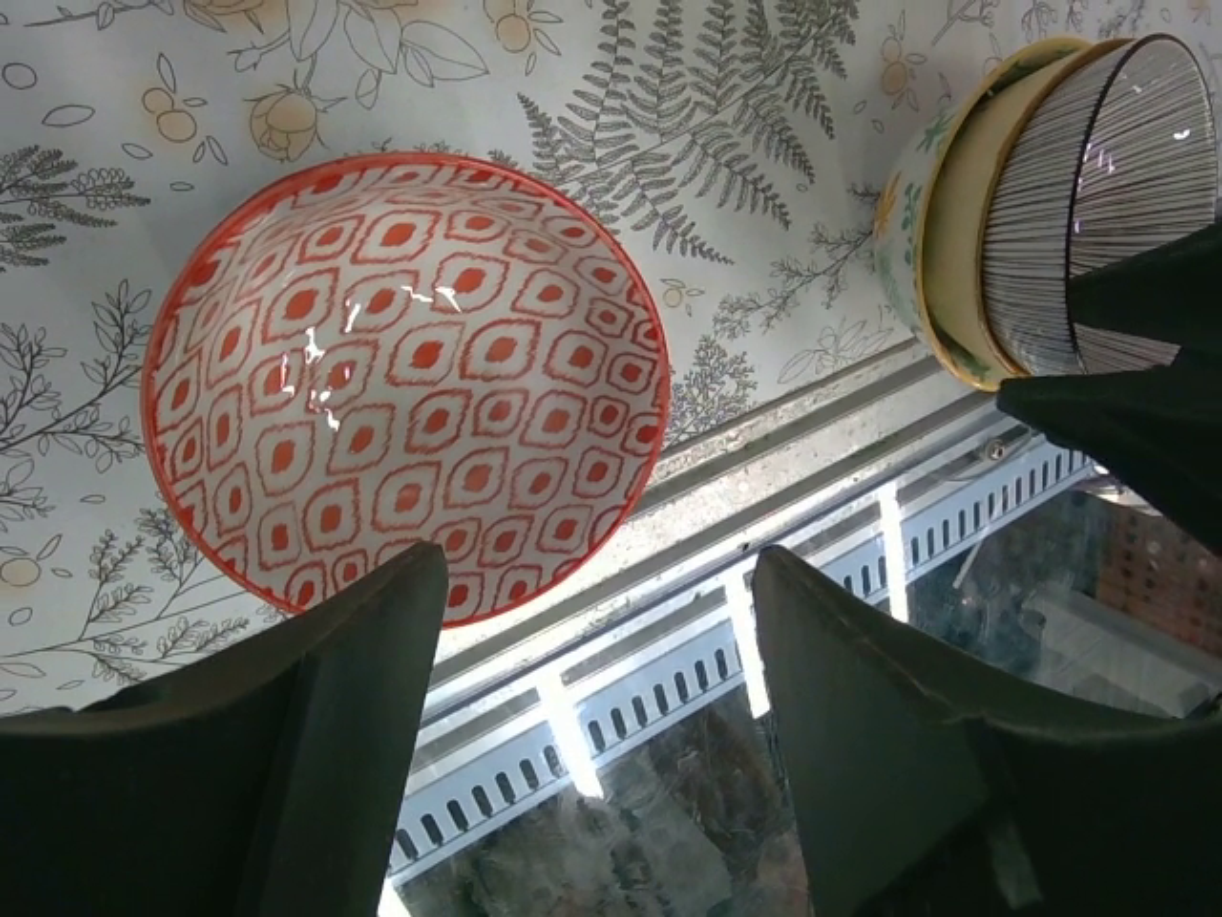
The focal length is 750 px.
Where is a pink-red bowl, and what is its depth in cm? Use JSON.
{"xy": [403, 383], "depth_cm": 21.4}
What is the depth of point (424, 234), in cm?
18.9
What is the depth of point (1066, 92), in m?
0.22
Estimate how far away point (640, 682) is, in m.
0.33
